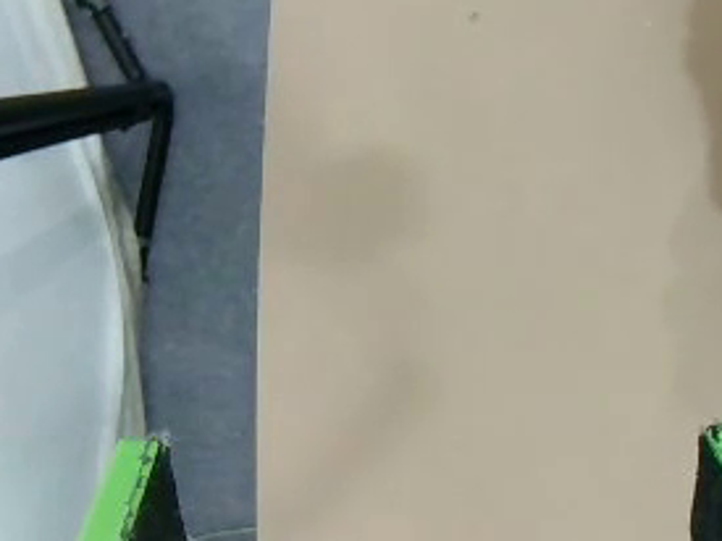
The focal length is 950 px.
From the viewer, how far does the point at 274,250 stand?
370mm

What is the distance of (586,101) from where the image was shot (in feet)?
1.15

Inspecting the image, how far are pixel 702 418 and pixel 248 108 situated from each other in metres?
0.89

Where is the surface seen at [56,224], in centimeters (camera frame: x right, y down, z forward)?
(-35.5, -4.9, 107.3)

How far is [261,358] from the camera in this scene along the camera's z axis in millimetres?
381

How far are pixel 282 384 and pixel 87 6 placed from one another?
88.1 centimetres

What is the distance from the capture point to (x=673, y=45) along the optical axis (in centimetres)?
34.2

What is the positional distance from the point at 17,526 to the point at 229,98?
58.0 centimetres

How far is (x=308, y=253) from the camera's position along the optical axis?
370 millimetres

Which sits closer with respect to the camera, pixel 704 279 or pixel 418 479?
pixel 704 279

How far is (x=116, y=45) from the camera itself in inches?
44.63

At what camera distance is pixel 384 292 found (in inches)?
14.66

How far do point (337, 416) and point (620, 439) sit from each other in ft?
0.39

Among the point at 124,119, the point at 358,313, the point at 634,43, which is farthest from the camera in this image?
the point at 124,119

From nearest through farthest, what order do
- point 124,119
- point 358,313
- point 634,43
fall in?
point 634,43
point 358,313
point 124,119

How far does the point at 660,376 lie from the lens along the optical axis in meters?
0.38

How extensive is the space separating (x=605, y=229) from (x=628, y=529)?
135mm

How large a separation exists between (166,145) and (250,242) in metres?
0.17

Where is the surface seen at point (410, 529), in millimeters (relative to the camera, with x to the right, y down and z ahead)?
(19, 111, 398)

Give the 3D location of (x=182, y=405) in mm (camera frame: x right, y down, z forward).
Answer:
(-246, 185, 1286)

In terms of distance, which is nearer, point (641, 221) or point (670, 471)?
point (641, 221)

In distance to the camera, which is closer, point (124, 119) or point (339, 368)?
point (339, 368)

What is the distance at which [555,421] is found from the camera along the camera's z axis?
38.2cm
